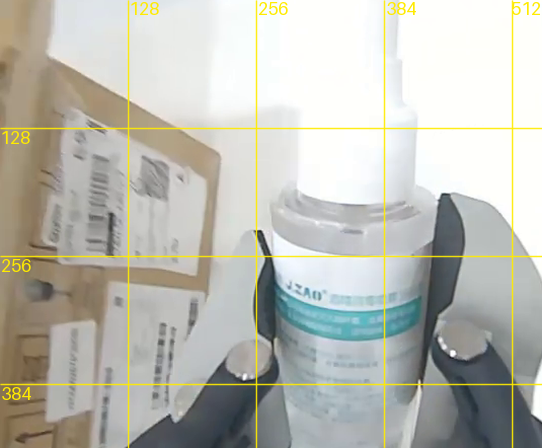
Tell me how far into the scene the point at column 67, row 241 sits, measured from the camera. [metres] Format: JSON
{"result_m": 0.277}
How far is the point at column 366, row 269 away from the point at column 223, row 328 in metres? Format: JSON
{"result_m": 0.029}
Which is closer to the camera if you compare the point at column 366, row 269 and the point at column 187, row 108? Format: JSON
{"result": "point at column 366, row 269"}
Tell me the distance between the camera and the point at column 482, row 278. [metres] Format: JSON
{"result_m": 0.090}
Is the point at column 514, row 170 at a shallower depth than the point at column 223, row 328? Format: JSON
{"result": false}
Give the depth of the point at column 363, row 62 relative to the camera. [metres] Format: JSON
{"result_m": 0.095}
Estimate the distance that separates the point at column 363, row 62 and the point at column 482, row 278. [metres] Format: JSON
{"result_m": 0.048}
